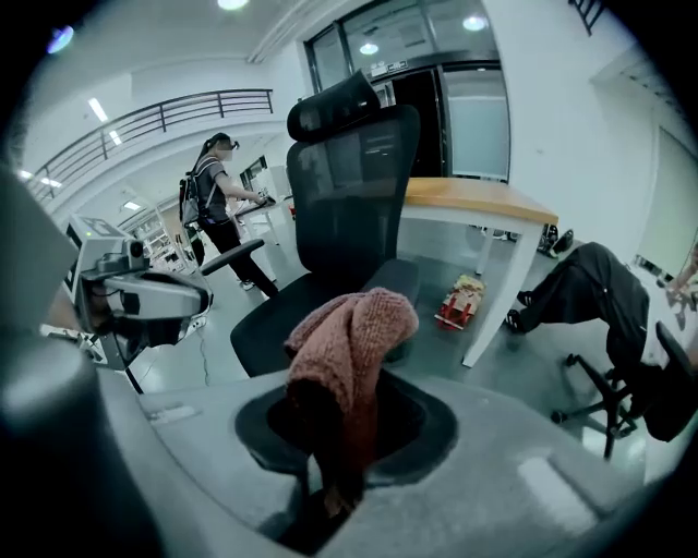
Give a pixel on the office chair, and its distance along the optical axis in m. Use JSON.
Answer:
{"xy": [349, 208], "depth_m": 0.481}

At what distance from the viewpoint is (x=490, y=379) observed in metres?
0.587

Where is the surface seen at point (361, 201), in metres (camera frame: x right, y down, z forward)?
(0.031, -0.238, 0.449)

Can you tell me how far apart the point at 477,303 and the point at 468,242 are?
4.052 ft

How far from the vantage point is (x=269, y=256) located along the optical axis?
224.6 cm

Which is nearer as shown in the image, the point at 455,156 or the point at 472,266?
the point at 472,266

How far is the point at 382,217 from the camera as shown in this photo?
0.432 metres

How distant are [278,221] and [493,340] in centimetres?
478.0

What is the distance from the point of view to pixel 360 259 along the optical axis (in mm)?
535

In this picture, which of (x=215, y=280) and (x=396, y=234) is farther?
(x=215, y=280)

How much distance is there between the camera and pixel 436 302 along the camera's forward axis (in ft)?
3.473

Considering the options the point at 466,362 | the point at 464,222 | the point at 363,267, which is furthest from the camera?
the point at 466,362

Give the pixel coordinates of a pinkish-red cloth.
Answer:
[351,328]

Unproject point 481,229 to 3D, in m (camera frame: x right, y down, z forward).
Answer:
(1.827, -0.754, 1.900)

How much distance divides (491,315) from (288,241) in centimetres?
276.9

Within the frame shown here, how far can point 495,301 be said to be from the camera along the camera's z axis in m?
0.443

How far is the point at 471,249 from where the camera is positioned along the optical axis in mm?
1538

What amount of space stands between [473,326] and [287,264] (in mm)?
1914

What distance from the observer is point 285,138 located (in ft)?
10.214
